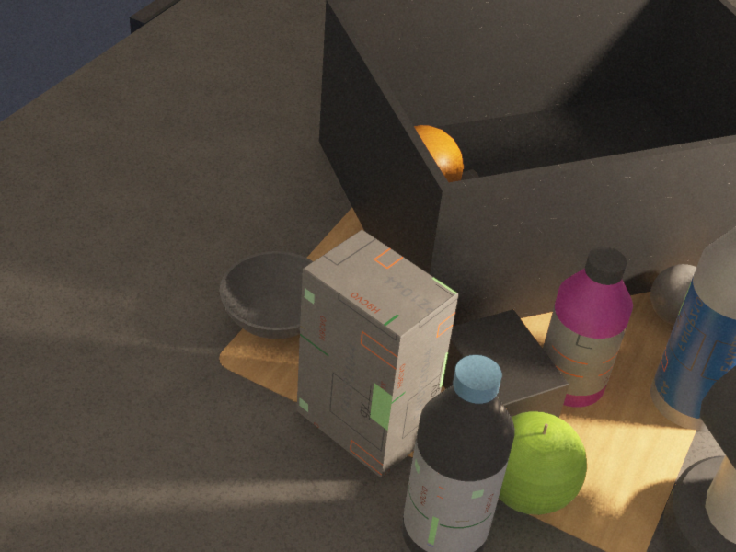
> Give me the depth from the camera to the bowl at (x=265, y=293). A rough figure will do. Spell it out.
Ninety-eight centimetres
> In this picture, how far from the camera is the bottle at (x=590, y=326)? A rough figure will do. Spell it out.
Eighty-five centimetres
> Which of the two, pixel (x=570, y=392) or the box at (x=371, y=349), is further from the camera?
Pixel (x=570, y=392)
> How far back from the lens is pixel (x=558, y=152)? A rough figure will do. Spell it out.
One hundred seventeen centimetres
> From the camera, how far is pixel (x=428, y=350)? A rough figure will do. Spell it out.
Seventy-nine centimetres
